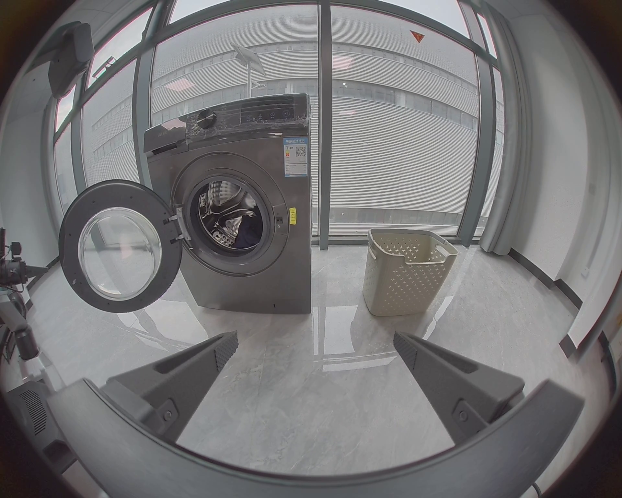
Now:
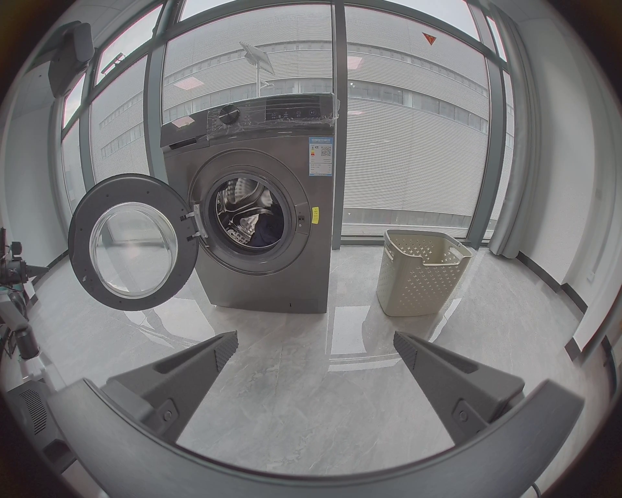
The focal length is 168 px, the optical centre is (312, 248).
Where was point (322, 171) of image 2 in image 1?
[297, 172]
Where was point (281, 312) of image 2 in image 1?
[266, 312]
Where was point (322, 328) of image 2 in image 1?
[307, 328]
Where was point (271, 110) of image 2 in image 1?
[246, 112]
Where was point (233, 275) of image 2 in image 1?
[217, 276]
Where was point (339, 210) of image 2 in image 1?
[326, 211]
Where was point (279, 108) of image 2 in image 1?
[254, 110]
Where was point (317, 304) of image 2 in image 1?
[301, 305]
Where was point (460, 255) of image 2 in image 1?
[446, 253]
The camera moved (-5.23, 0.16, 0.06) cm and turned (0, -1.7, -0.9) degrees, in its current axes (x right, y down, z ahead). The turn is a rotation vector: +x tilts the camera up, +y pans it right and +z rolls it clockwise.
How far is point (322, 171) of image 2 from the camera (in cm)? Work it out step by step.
Same point in image 1: (297, 172)
Lens distortion: small
Corrected for the turn = (297, 172) rotated by (0, 1.7, 0.9) degrees = (303, 172)
Disparity in x = 303 - 322 = -19 px
Pixels from centre = 303 - 312 = -9 px
Depth = (focal length * move right - pixels from centre * move ahead) / disparity = (168 * (-5.23) - (-9) * 0.06) / (-19) = (-878.64 - (-0.54)) / (-19) = -878.1 / (-19) = 46.2 cm
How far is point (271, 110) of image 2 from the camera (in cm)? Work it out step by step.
Same point in image 1: (246, 112)
Lens distortion: too large to triangulate
Depth by eye ≈ 36.6 cm
